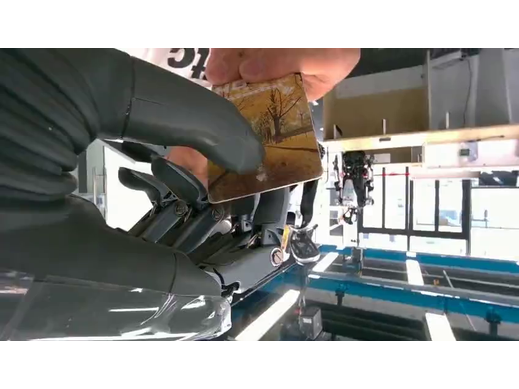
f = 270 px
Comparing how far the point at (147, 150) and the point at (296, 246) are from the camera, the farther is the point at (296, 246).
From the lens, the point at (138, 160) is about 1.23 m away.
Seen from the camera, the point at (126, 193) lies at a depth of 3.16 m.
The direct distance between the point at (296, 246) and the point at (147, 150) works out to 1.23 m.
